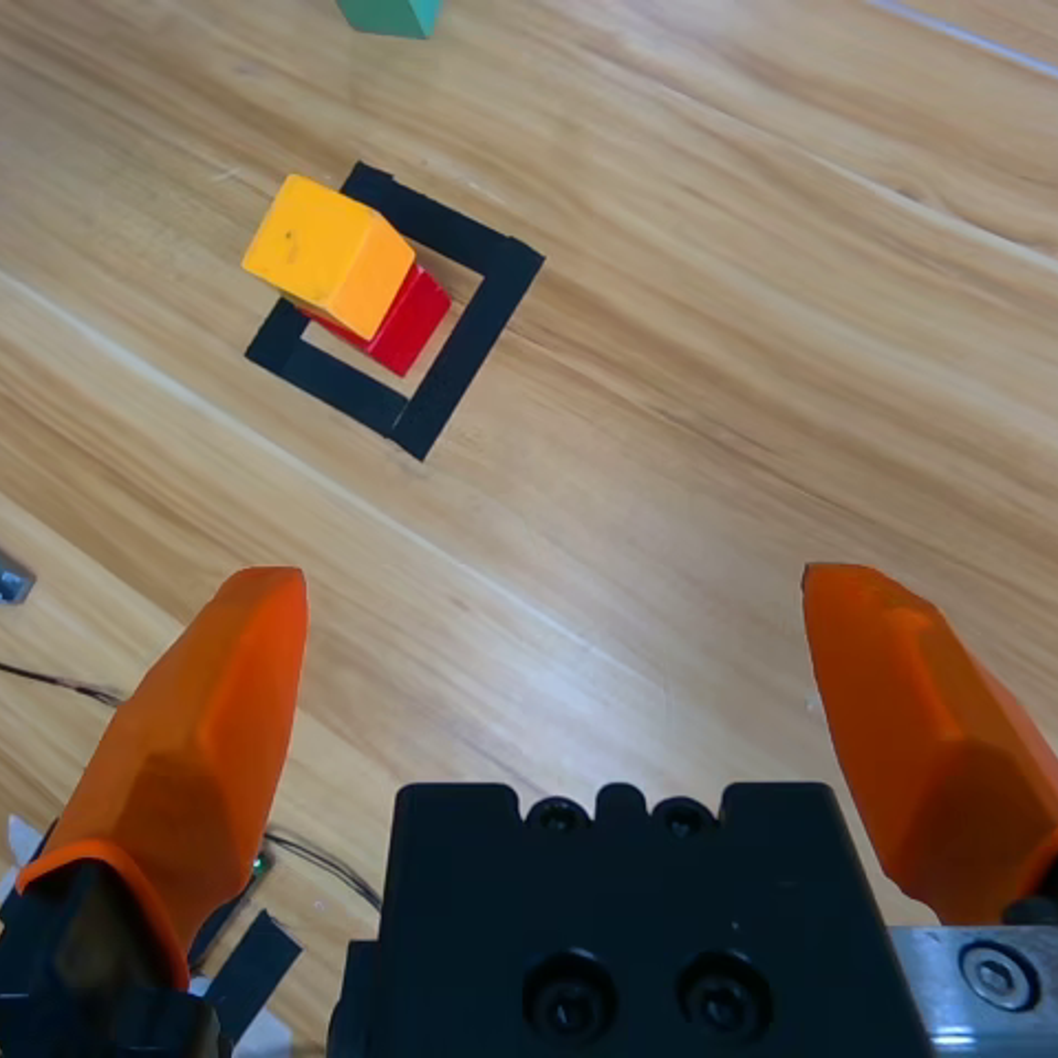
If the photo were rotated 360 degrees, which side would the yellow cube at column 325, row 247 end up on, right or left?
left
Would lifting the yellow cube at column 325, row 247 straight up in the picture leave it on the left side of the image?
yes
